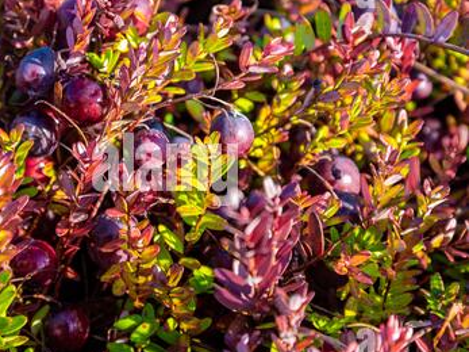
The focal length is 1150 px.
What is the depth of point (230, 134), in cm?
37.2
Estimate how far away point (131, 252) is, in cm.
35.1
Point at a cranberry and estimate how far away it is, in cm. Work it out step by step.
Pixel: (103, 238)
Edges: (102, 267), (107, 217)
Span in pixels = sqrt((107 - 102)**2 + (267 - 217)**2) = 50 px
Real span ~ 1.6 cm
Distance from the camera = focal length * real span / span in pixels = 1150 * 1.6 / 50 = 36.8 cm
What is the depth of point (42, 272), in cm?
37.2
